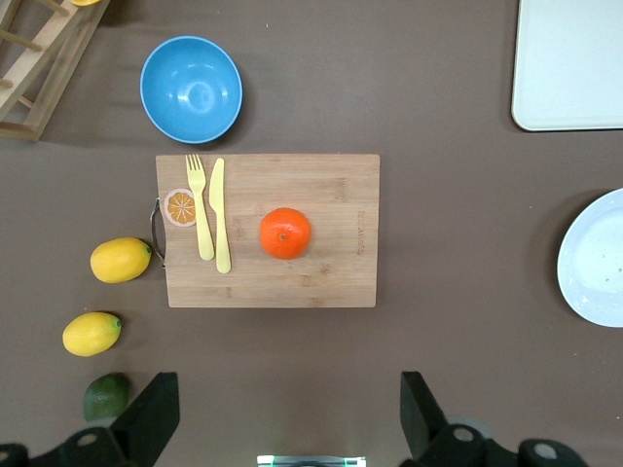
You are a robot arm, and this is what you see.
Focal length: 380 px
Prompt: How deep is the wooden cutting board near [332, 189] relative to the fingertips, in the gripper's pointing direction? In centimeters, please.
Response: 40.6 cm.

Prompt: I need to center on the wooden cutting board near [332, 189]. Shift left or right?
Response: Pretty sure it's right.

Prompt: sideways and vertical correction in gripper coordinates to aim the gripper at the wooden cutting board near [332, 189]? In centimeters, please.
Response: The gripper should go 3.6 cm to the right and 9.9 cm up.

